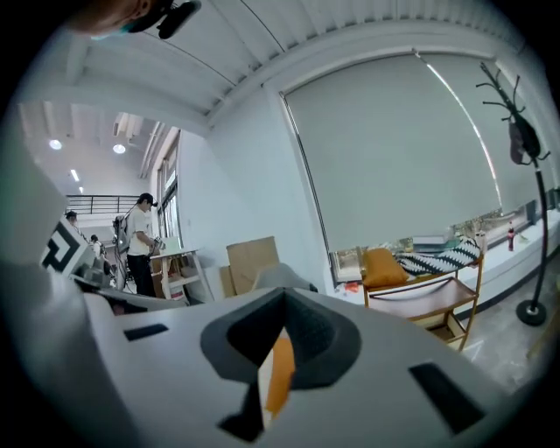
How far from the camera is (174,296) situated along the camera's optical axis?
127.6cm

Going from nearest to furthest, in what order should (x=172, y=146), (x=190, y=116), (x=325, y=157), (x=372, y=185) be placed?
1. (x=372, y=185)
2. (x=325, y=157)
3. (x=190, y=116)
4. (x=172, y=146)

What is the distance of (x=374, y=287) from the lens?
47.9 cm

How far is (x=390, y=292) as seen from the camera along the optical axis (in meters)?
0.672

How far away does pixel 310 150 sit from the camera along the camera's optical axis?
1079mm

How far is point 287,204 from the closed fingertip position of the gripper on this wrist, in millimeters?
928

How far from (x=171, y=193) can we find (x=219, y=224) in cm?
306.3

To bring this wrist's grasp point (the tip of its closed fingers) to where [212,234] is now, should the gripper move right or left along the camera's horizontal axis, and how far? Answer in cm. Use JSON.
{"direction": "left", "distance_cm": 89.5}

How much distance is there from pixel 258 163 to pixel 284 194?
0.416m

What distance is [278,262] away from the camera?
42.11 inches

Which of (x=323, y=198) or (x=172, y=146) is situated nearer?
(x=323, y=198)

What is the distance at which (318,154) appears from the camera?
104.4cm

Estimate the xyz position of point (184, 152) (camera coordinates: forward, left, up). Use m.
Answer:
(1.983, 1.913, 1.373)

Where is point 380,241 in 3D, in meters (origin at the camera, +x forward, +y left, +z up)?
(0.864, -0.715, -0.123)

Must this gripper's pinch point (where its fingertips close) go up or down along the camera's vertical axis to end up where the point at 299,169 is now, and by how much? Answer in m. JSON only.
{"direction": "up", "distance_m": 0.477}

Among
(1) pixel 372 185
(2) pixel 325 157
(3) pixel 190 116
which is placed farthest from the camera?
(3) pixel 190 116

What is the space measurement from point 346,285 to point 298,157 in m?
1.148

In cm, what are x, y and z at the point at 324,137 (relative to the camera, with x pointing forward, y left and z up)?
(100.4, -34.2, 75.4)

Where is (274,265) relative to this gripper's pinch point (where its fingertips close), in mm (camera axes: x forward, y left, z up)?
(942, 77, -280)

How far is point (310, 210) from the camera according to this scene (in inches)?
37.38

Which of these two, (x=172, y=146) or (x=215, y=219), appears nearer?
(x=215, y=219)

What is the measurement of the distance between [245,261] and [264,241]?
0.969ft

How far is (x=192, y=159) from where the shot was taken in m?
1.785

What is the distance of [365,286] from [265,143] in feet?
4.210

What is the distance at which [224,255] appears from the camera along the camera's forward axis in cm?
143.0

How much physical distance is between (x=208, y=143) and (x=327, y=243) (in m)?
1.965

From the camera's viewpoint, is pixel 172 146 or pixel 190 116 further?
pixel 172 146
